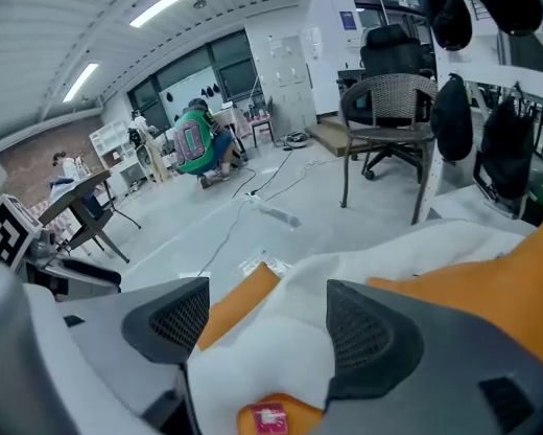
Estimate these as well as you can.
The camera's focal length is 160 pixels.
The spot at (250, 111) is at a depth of 305.6 centimetres.
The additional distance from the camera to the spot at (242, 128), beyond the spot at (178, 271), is 126.9 centimetres.
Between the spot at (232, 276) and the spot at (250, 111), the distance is 354.5 centimetres.
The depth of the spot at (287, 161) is 169.5 centimetres.
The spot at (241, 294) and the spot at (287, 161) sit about 151.6 centimetres from each other.
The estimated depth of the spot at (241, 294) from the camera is 48.8 centimetres.
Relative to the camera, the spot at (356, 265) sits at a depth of 25.3 centimetres.
